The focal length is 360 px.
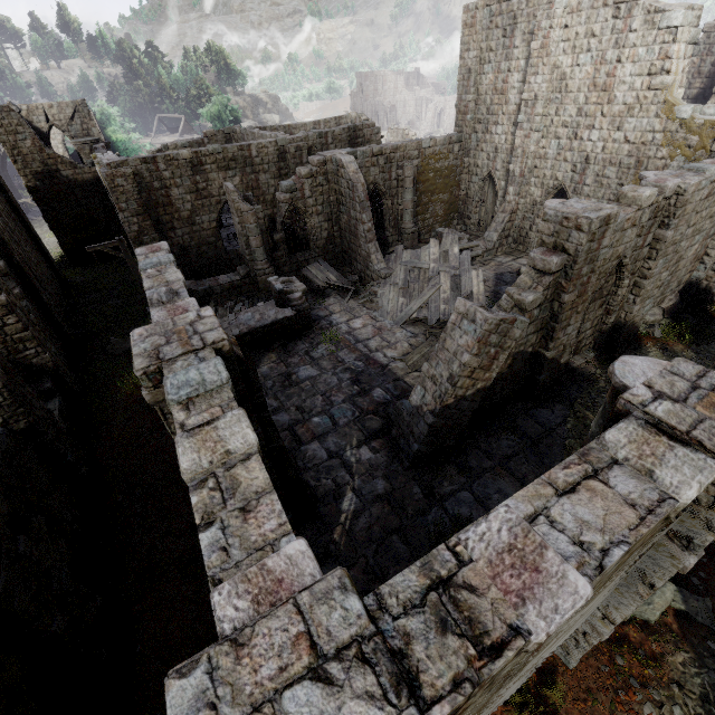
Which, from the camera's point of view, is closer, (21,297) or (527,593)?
(527,593)

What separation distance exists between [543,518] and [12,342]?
51.8 ft

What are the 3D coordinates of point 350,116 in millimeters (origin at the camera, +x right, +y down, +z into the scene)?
(-631, -20908, 31047)

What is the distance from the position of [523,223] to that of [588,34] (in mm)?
8534

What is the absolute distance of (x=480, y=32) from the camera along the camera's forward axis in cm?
1962

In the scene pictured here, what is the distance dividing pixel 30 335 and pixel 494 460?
1549cm

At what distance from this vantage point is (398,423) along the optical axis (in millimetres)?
10945

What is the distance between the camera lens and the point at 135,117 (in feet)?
247

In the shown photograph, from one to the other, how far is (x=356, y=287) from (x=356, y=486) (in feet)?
39.9

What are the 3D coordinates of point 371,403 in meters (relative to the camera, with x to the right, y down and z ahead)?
(0.49, 1.62, 12.52)

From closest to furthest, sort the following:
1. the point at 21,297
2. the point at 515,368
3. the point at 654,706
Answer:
the point at 654,706 < the point at 515,368 < the point at 21,297

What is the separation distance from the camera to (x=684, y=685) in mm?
6316

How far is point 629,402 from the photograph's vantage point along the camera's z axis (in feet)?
12.7

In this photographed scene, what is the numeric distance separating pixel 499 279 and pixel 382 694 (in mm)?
19809

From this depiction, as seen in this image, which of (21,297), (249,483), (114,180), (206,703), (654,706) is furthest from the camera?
(114,180)

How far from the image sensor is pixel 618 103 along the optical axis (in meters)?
15.6

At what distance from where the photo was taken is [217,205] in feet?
68.0

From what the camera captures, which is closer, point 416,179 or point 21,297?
point 21,297

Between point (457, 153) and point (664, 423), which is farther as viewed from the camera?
point (457, 153)

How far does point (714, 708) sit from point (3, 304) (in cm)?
1947

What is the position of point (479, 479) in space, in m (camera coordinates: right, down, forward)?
(3.39, 3.39, 9.91)

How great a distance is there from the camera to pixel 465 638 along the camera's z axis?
2371 mm

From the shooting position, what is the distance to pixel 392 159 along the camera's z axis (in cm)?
2092
